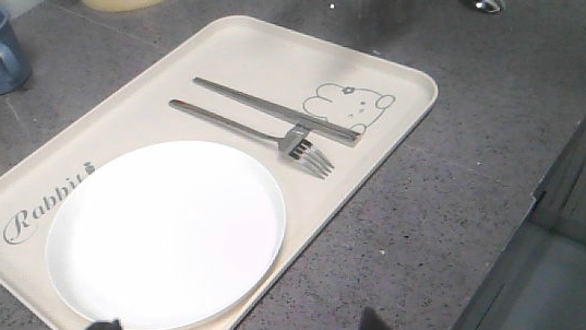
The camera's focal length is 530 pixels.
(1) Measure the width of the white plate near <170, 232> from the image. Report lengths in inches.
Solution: approximately 7.1 in
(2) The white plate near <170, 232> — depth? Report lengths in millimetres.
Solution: approximately 420 mm
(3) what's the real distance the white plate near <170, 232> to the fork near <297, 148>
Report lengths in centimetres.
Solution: approximately 12.6 cm
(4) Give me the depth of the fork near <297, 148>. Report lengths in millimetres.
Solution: approximately 445 mm
